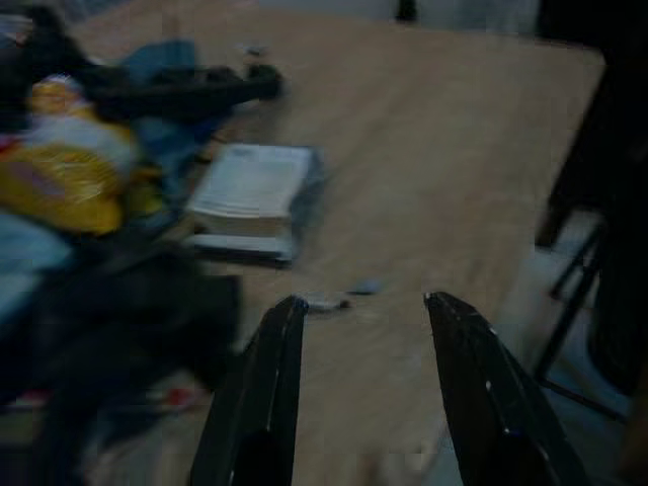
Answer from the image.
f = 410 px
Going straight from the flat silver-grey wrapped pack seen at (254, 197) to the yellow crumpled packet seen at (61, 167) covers 11.5 centimeters.
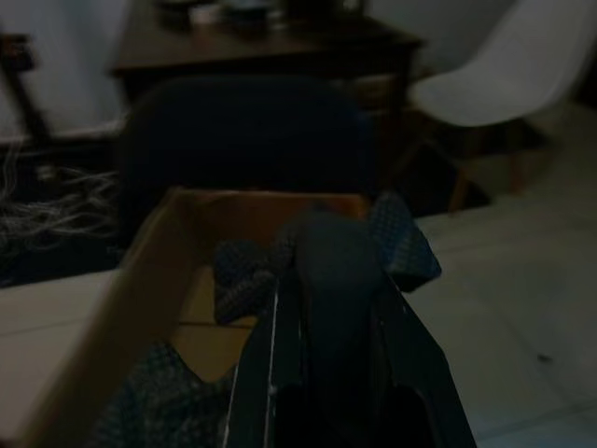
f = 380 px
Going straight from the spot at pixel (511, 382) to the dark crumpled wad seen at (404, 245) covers 101.5 centimeters.
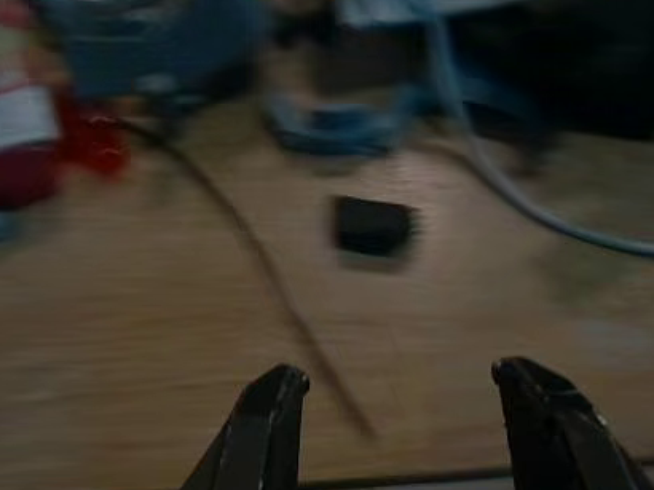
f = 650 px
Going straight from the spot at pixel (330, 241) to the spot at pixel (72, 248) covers 10.2 centimeters.
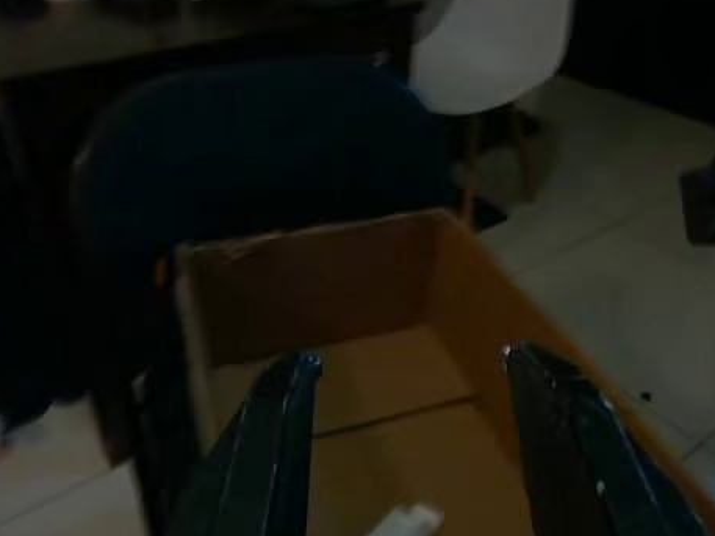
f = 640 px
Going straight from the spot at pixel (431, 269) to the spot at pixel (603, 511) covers 68.9 centimeters.
